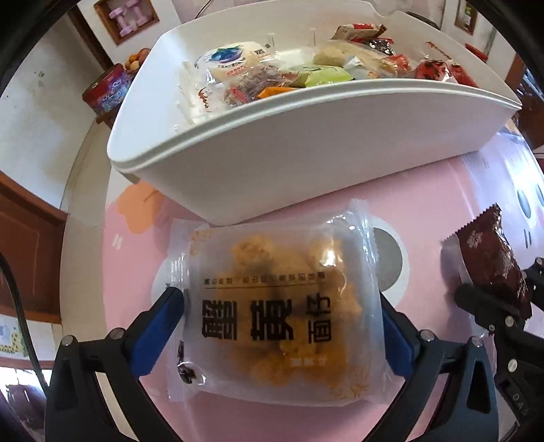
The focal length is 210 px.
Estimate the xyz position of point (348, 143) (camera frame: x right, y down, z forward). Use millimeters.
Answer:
(31, -35, 74)

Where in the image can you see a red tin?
(109,88)

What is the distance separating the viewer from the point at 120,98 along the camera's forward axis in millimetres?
607

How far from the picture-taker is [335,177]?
103mm

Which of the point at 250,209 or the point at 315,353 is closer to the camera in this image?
the point at 315,353

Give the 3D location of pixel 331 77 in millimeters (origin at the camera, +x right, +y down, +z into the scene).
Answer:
(50, -126, 134)

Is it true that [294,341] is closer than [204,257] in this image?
Yes

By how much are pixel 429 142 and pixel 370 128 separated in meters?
0.06

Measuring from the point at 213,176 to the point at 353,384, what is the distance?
0.11 m

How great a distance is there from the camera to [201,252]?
106 millimetres

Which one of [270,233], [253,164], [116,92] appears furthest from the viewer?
[116,92]

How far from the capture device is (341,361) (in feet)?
0.24

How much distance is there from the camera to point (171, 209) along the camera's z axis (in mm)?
150

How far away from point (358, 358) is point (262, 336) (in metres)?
0.04

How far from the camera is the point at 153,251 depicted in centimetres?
14.2

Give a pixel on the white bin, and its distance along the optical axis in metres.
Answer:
(306,143), 0.068 metres

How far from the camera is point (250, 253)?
9.5cm

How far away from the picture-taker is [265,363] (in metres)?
0.08

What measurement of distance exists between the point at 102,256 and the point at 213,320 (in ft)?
0.48
